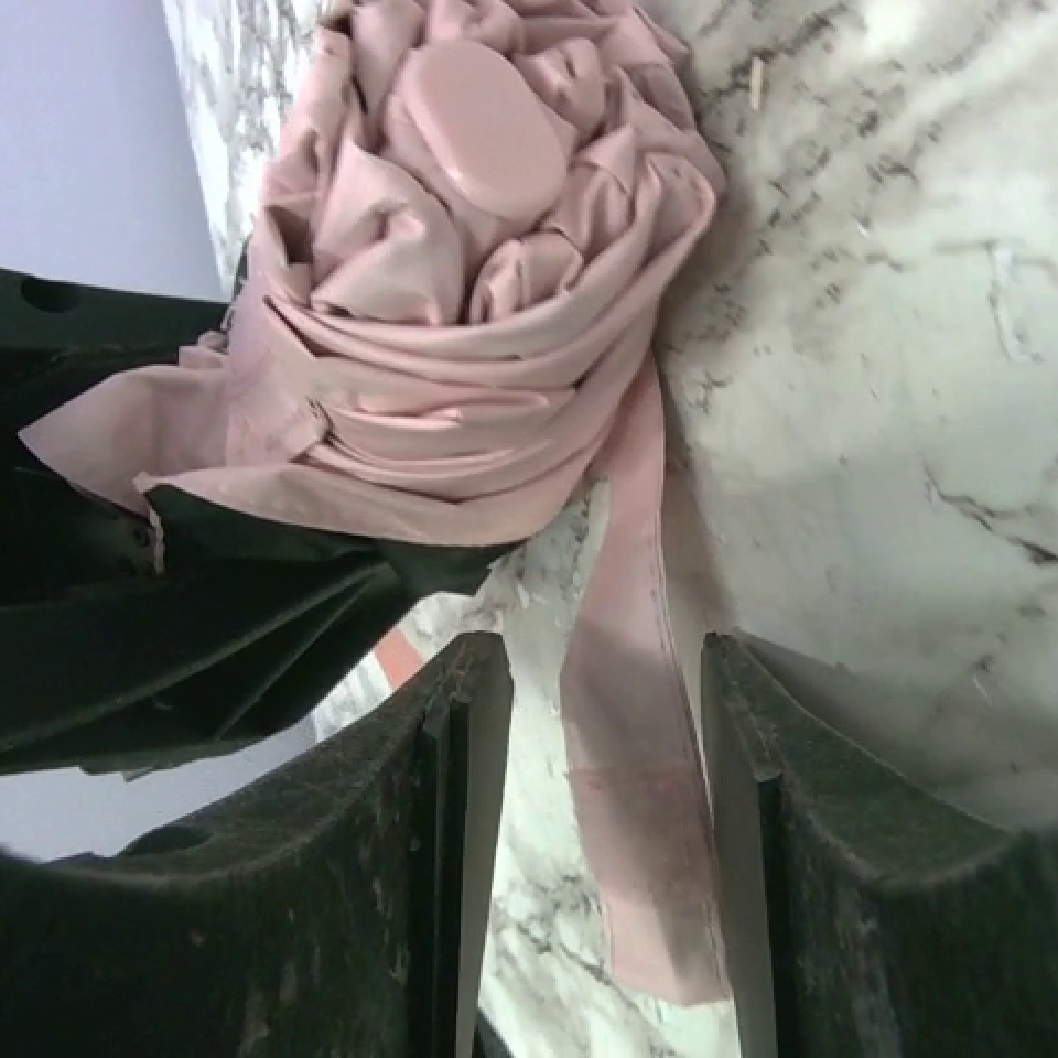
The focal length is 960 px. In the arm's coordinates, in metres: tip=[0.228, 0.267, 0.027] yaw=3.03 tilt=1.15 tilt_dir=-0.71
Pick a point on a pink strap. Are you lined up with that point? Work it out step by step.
Pink strap: at (422, 395)
Where the gripper would land if lowered straight down: (641, 646)
Error right in the image ≈ 0.004 m
Error up in the image ≈ 0.044 m
Image right, in the arm's axes = (cos(yaw), sin(yaw)) = (cos(3.03), sin(3.03)) = (-0.994, 0.111)
Image up, in the arm's axes = (-sin(yaw), cos(yaw)) = (-0.111, -0.994)
Move = error right · image right + error up · image up = 0.004 · (-0.994, 0.111) + 0.044 · (-0.111, -0.994) = (-0.009, -0.043) m
Target = tip + move = (0.228, 0.267) + (-0.009, -0.043) = (0.219, 0.224) m
Length of the move = √((-0.009)² + (-0.043)²) = 0.044 m
Lined up (within 0.02 m)? 0.044 ≥ 0.02, so no
